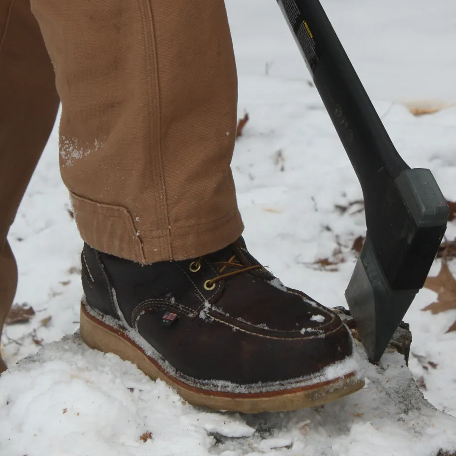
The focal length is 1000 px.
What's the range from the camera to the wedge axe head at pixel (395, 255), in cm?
95.6 centimetres
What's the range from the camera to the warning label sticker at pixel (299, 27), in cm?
109.2 centimetres
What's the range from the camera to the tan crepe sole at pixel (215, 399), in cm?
100.8 centimetres
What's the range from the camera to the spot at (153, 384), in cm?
106.3 centimetres
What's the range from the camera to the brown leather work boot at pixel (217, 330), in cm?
102.0 centimetres
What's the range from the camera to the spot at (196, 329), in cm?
103.2 centimetres
